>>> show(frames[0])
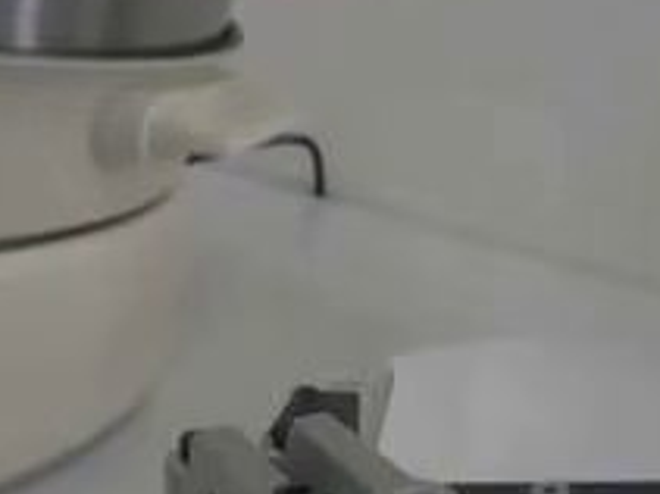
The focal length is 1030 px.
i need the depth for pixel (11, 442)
349 millimetres.
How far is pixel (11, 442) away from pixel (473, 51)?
448 millimetres.
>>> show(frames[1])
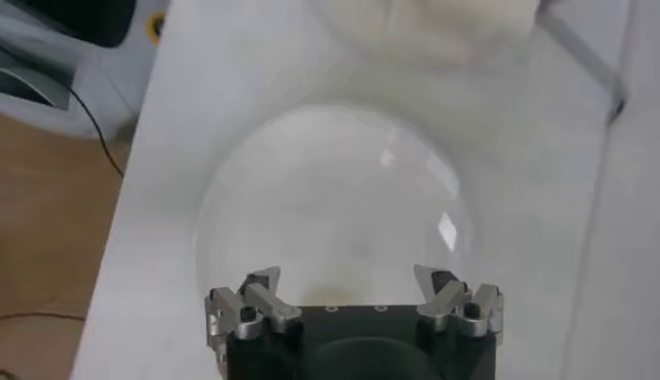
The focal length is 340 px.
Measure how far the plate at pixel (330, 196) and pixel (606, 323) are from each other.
432 millimetres.
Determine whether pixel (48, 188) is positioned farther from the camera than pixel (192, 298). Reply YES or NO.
YES.
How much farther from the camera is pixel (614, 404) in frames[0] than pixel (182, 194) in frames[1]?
130 millimetres.
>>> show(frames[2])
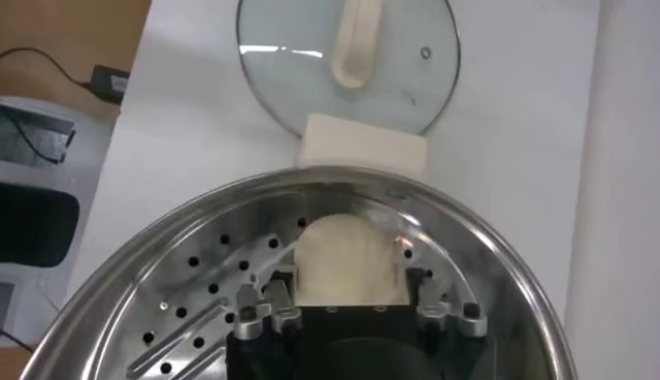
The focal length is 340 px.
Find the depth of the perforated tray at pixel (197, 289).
247 millimetres.
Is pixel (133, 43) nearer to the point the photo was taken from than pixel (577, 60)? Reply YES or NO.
NO.
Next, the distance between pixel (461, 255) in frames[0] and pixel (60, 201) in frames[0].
387 millimetres.
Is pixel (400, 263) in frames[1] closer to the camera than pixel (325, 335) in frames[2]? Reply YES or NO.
NO.
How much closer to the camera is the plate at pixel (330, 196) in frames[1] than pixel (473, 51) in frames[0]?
316 millimetres.
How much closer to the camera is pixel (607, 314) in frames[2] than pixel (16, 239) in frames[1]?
513 millimetres.
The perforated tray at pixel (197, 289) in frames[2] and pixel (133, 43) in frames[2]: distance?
1075 millimetres.
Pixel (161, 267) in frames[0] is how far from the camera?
393 millimetres.
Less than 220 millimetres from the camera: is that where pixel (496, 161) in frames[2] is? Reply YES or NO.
NO.
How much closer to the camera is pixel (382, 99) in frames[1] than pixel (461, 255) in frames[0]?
275 millimetres.
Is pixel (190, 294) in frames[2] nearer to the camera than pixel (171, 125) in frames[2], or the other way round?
Pixel (190, 294) in frames[2].
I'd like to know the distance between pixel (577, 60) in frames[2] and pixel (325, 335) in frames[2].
551 millimetres.
